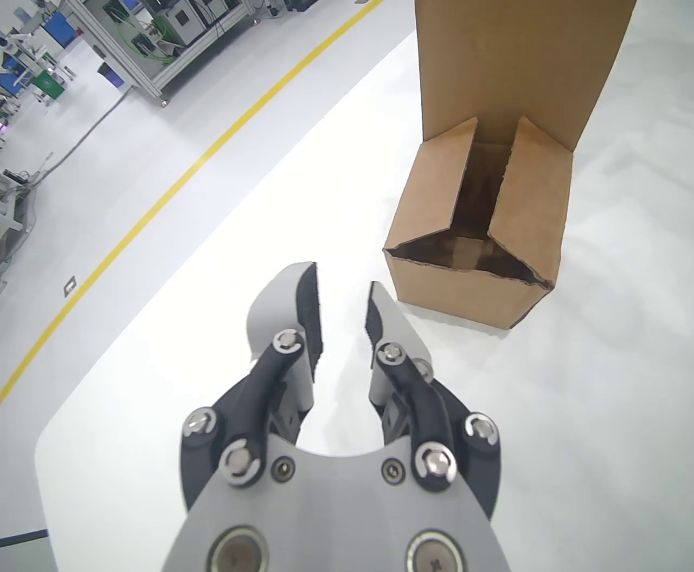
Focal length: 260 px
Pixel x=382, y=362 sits 0.082 m from the camera.
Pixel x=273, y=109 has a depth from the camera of 1.536 m.
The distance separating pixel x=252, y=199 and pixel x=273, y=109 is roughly 1.590 m.
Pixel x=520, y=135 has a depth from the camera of 0.130 m.
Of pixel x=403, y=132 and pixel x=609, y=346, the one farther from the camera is pixel x=403, y=132.
